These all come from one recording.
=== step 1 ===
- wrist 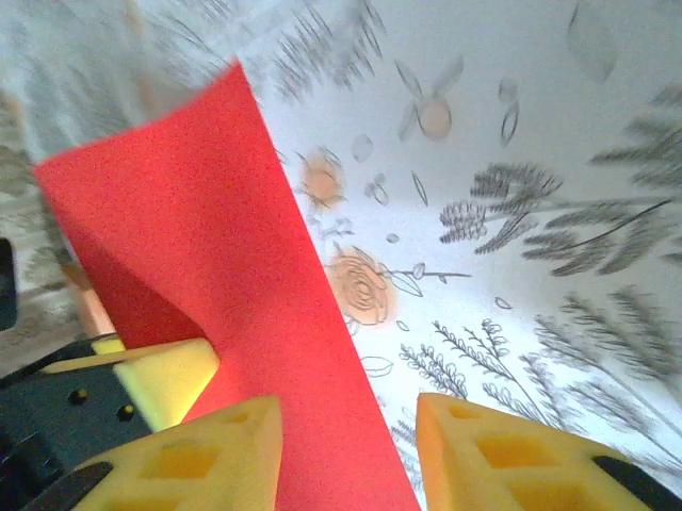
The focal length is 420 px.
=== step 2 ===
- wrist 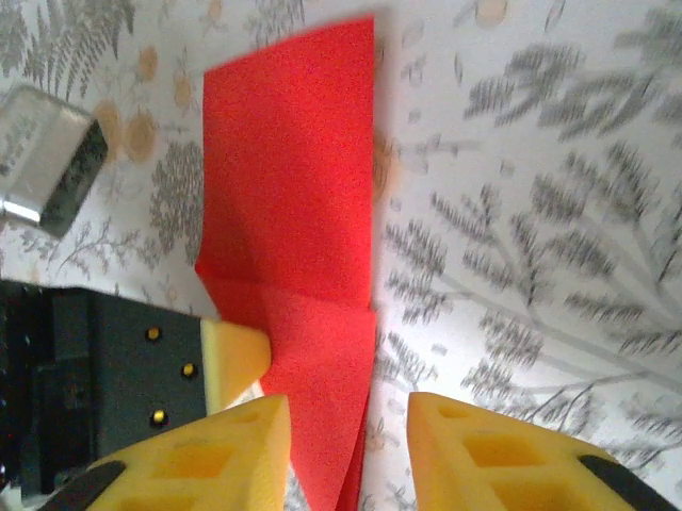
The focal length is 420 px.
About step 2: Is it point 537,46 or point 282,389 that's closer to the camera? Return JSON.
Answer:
{"result": "point 537,46"}
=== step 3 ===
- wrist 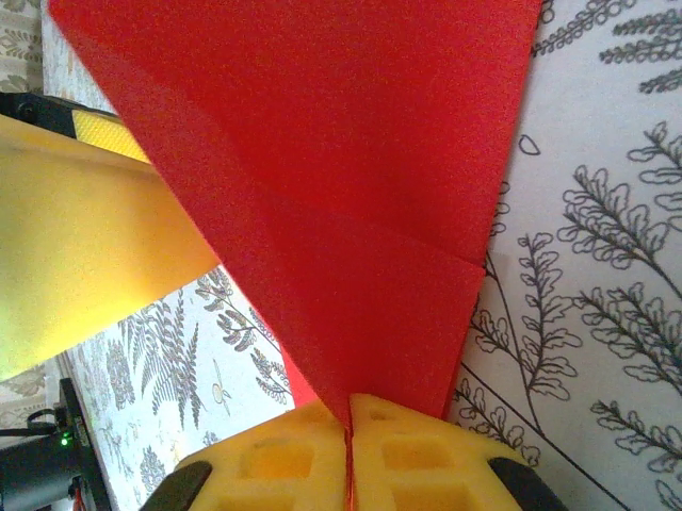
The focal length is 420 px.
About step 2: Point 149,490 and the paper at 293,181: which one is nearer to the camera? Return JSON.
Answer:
{"result": "point 149,490"}
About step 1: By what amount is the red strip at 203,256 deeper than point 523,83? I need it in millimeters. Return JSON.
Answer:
{"result_mm": 92}
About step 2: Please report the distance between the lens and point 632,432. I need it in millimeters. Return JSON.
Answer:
{"result_mm": 107}
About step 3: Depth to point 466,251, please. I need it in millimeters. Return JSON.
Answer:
{"result_mm": 75}
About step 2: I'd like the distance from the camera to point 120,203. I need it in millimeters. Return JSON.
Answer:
{"result_mm": 244}
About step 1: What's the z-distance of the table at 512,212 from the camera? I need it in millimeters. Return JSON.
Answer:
{"result_mm": 94}
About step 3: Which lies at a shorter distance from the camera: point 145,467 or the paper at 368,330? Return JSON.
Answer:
{"result": "paper at 368,330"}
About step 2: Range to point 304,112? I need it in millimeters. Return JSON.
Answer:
{"result_mm": 164}
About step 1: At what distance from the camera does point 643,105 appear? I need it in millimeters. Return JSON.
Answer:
{"result_mm": 70}
